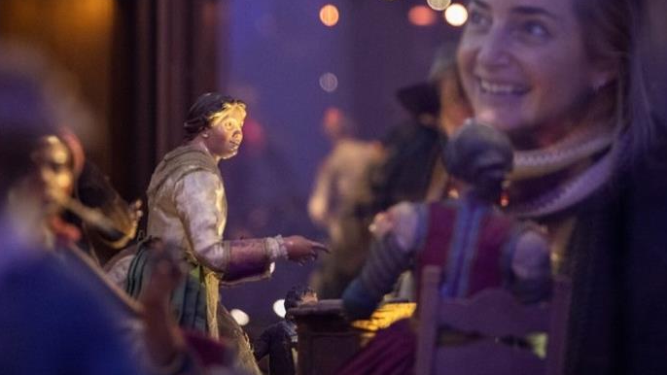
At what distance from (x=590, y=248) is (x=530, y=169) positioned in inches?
17.2

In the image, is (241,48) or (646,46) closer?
(646,46)

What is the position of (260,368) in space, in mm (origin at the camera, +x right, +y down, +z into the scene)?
(-319, 787, 6042)

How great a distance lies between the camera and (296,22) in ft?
26.9

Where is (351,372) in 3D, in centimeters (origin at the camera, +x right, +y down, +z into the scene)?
(5, 50, 373)

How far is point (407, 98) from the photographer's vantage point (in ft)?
22.0

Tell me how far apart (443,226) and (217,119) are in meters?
1.60

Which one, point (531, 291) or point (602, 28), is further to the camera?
point (602, 28)

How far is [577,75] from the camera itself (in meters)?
5.64

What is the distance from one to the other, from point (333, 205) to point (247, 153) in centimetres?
110

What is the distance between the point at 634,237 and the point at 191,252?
178 centimetres

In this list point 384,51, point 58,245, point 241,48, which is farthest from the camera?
point 241,48

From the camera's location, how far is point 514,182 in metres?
5.91

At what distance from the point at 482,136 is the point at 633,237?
1.96 meters

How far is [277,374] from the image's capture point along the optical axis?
596 centimetres

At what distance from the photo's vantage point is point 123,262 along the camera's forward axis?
197 inches

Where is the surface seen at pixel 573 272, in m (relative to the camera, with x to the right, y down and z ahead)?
(0.98, 0.35, 5.68)

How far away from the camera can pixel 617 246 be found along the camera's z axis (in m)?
5.62

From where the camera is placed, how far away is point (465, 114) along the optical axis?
611cm

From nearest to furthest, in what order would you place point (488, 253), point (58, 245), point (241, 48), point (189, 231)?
point (58, 245), point (488, 253), point (189, 231), point (241, 48)

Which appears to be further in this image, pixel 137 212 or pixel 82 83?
pixel 82 83

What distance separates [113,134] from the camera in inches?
356

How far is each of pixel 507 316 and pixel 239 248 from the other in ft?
5.44
